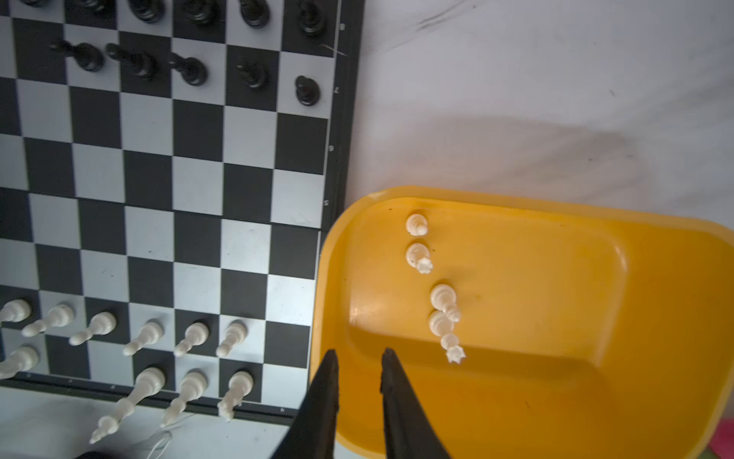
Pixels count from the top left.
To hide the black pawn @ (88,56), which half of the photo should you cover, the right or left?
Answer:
left
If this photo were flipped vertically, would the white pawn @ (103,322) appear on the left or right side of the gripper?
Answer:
left
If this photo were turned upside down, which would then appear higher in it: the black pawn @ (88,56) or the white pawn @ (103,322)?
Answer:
the white pawn
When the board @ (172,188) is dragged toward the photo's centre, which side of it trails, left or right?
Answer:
left
